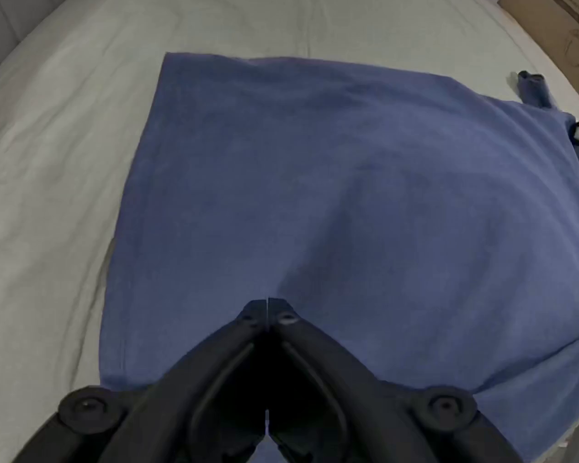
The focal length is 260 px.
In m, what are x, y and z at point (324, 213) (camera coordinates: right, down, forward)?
(0.021, -0.011, 0.160)

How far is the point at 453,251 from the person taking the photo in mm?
164

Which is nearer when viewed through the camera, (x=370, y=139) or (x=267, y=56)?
(x=370, y=139)

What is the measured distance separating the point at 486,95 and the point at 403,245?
0.248 meters

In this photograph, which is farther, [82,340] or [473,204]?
[473,204]

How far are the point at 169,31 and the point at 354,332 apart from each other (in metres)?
0.335

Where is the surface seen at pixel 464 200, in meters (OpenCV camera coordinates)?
(0.138, -0.020, 0.176)

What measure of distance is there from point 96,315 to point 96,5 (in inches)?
20.25

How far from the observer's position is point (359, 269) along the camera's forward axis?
0.502 feet

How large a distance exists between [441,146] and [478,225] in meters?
0.070

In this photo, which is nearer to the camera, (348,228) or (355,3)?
(348,228)

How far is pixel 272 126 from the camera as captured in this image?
0.175 metres

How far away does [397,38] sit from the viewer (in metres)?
0.244

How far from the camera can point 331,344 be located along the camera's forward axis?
0.255ft

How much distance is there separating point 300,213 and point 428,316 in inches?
4.21

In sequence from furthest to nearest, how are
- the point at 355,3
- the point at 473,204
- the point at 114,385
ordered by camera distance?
the point at 355,3 > the point at 473,204 > the point at 114,385

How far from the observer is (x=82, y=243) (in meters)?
0.133

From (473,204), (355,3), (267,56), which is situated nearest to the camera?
(473,204)

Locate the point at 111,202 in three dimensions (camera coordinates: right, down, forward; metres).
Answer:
(-0.116, -0.016, 0.144)

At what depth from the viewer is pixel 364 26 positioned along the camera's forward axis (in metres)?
0.244

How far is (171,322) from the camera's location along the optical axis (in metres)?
0.130

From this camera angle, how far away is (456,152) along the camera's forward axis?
184 mm

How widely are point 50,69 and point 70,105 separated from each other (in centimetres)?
12.3
